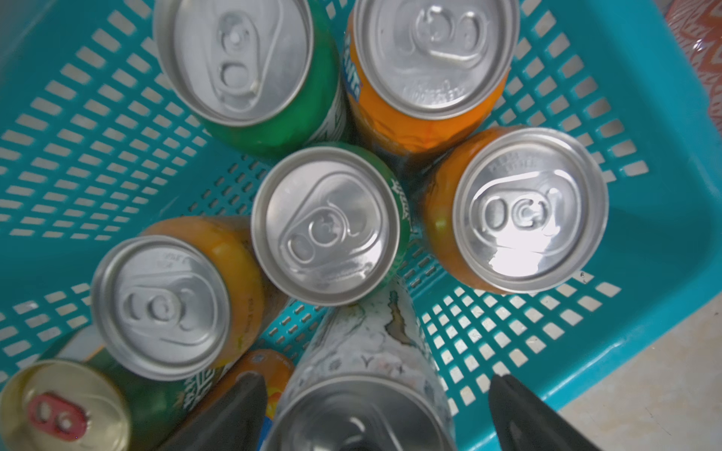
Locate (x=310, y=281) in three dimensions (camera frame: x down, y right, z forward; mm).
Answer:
(15, -20, 88)

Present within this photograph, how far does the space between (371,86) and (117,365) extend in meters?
0.144

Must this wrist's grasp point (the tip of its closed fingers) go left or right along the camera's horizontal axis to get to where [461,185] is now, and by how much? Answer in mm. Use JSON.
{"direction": "right", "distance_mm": 31}

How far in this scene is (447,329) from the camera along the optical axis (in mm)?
173

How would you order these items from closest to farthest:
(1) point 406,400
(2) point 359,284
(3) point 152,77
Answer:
(1) point 406,400 → (2) point 359,284 → (3) point 152,77

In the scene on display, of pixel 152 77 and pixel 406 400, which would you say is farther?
pixel 152 77

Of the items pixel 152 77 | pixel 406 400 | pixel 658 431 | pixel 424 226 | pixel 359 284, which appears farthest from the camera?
pixel 658 431

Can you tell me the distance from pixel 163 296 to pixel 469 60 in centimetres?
12.9

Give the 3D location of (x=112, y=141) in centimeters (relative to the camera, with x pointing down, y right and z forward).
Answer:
(-5.1, -14.5, 14.2)

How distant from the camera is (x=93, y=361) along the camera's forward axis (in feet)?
0.338

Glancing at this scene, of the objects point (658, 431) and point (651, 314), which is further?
point (658, 431)

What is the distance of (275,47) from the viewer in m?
0.078

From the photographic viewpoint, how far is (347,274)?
87 mm

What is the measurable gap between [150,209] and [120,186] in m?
0.029

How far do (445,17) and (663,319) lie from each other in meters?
0.139

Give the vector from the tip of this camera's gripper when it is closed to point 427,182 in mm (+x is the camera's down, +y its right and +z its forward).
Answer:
(-72, 25, 14)

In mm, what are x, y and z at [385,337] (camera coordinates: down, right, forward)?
(32, 6, 85)

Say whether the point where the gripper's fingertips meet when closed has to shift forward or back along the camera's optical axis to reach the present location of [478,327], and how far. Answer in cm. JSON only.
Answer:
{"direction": "forward", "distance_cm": 6.1}

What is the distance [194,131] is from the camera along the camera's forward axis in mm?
169

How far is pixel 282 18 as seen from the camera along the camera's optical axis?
3.03 inches

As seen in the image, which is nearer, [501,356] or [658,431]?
[501,356]

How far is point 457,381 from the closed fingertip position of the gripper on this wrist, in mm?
73

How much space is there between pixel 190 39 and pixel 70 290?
0.672 ft

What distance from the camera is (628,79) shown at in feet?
0.297

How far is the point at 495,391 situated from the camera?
0.288 ft

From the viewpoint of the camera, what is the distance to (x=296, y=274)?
0.289 feet

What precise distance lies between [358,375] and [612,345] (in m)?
0.113
